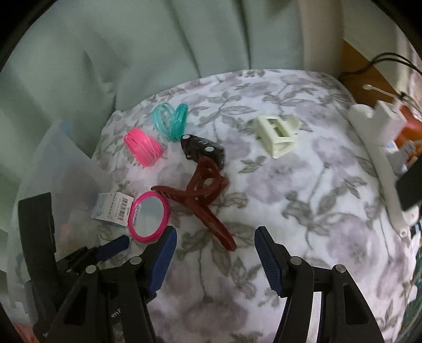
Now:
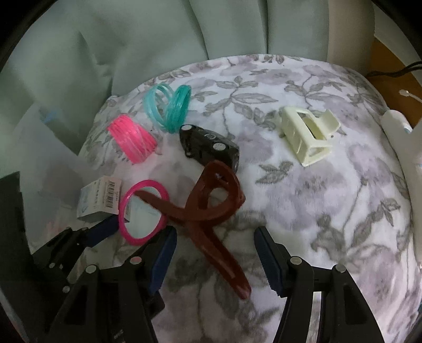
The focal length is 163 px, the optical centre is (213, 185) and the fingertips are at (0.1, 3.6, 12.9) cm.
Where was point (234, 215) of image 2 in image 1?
[222, 195]
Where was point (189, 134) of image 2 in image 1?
[188, 142]
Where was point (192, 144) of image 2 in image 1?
[191, 149]
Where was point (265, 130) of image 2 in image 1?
[245, 134]
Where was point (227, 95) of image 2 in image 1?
[216, 108]
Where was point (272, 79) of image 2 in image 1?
[253, 92]
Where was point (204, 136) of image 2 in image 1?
[198, 142]
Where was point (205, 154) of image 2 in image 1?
[200, 155]
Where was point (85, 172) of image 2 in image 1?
[99, 177]
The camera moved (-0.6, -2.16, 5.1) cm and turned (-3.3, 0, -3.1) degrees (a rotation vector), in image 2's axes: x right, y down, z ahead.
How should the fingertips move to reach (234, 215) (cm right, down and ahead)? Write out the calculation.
Match in image 1: (222, 195)
Lens distortion: small
With the camera's turn undone = (222, 195) rotated by (3.3, 0, 3.1) degrees = (222, 186)
Parallax in y = 186 − 215 = -29 px
Pixels from centre = 186 − 185 = 1 px
Depth = (focal length × move down − pixels from centre × move ahead) / parallax = (163 × (-2.16) − 1 × 5.1) / (-29) = (-352.08 − 5.1) / (-29) = -357.18 / (-29) = 12.3 cm
Right of the camera = (x − centre x) × depth / focal length = (234 − 213) × 12.3 / 163 = 1.6 cm
Down from the camera = (y − centre y) × depth / focal length = (215 − 185) × 12.3 / 163 = 2.3 cm
Offset = (right, down, depth) − fingertips = (1.6, 2.3, 12.3) − (0.1, 3.6, 12.9) = (1.5, -1.3, -0.6) cm
Is that point where the fingertips would close? maybe
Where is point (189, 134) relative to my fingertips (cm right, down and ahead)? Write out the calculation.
Match in image 1: (188, 142)
Lens distortion: small
With the camera's turn undone = (188, 142) rotated by (3.3, 0, 3.1) degrees = (190, 130)
Parallax in y = 130 − 134 = -4 px, too small to triangulate
Depth ≈ 14.4 cm
Right of the camera ≈ -2.3 cm
Down from the camera ≈ -4.7 cm
Offset = (right, down, depth) − fingertips = (-2.3, -4.7, 14.4) − (0.1, 3.6, 12.9) = (-2.4, -8.3, 1.5) cm
Is that point where the fingertips would close? no
